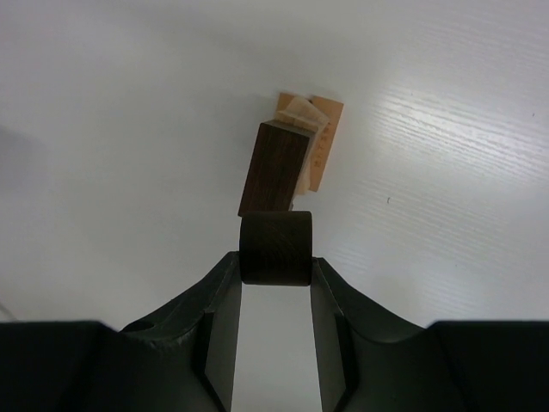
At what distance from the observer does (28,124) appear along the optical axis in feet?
1.153

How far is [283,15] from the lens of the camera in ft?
0.876

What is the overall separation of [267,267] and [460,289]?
239 mm

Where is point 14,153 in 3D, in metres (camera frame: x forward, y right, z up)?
(0.367, -0.281, 0.057)

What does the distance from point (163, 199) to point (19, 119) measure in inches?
6.86

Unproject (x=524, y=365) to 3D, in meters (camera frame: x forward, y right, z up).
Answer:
(0.031, 0.023, -0.015)

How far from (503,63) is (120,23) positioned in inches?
12.30

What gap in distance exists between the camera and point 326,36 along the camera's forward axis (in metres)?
0.265

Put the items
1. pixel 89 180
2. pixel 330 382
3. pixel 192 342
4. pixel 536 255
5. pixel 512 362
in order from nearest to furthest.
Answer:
pixel 512 362 < pixel 192 342 < pixel 330 382 < pixel 536 255 < pixel 89 180

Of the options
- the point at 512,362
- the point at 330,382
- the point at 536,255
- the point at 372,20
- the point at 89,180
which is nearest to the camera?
the point at 512,362

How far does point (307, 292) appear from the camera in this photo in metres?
0.336

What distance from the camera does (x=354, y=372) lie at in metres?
0.062

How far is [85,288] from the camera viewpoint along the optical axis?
403 millimetres

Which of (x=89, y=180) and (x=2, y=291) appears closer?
(x=89, y=180)

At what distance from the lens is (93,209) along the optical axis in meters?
0.365

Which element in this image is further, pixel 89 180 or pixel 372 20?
pixel 89 180

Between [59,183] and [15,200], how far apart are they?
0.069 meters

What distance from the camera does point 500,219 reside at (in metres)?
0.275

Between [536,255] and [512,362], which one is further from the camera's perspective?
[536,255]

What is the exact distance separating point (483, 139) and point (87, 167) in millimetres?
368

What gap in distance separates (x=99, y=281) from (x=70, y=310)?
0.069m

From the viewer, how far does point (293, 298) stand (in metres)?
0.342

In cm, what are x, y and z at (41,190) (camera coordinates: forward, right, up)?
(37.4, -25.6, 1.7)
